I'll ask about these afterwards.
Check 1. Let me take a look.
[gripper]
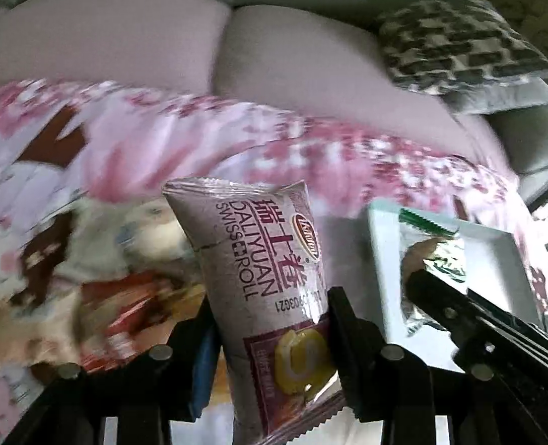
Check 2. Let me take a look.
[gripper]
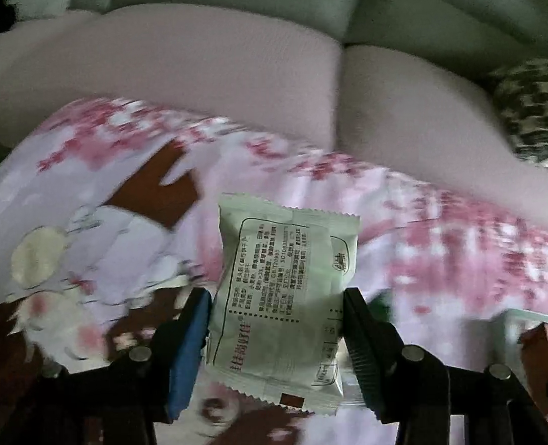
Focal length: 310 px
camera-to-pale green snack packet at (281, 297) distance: 112 mm
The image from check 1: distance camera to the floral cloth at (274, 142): 395 mm
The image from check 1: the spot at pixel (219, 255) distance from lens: 98 mm
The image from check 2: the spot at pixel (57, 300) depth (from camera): 201 mm
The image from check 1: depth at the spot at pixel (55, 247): 239 mm
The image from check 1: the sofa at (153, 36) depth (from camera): 510 mm
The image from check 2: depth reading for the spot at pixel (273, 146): 359 mm
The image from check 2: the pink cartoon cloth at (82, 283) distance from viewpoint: 213 mm
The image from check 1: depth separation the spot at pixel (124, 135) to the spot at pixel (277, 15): 378 mm
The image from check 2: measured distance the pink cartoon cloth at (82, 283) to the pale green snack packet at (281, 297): 190 mm
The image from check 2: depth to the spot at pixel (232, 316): 110 mm
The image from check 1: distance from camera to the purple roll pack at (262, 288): 96 mm
